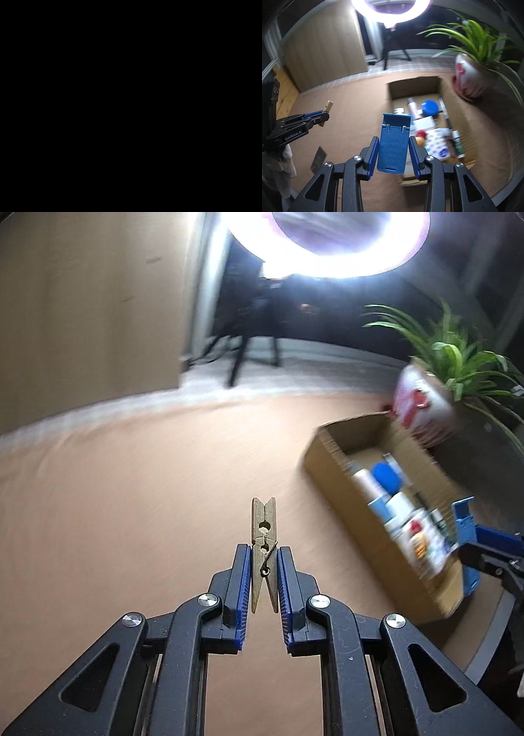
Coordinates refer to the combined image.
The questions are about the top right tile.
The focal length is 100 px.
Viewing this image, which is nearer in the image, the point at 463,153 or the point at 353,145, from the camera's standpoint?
the point at 463,153

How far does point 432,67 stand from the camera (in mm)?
410

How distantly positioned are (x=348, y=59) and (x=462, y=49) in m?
0.463

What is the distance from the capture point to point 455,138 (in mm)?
207

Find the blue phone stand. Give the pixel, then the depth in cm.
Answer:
[393,143], 11.6 cm

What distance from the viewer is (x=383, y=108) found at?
1.024 ft

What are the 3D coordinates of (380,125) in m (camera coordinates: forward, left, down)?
(0.280, 0.036, 0.037)

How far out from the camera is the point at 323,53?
0.352m

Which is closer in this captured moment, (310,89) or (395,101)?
(395,101)

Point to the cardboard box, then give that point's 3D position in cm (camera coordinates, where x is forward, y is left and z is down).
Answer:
(414, 88), at (30.3, -6.6, -7.7)

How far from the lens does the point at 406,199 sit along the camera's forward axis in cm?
16.7

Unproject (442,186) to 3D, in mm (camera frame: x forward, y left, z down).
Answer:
(44, -30, 45)

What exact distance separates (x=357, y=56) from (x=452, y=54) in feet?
1.766

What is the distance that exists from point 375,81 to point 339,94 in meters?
0.165

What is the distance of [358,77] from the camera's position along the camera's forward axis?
1.422 feet

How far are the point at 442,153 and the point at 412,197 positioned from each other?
0.125 metres

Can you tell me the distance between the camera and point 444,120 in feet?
0.842

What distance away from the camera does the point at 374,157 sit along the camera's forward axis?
0.292ft

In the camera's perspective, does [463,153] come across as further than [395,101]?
No
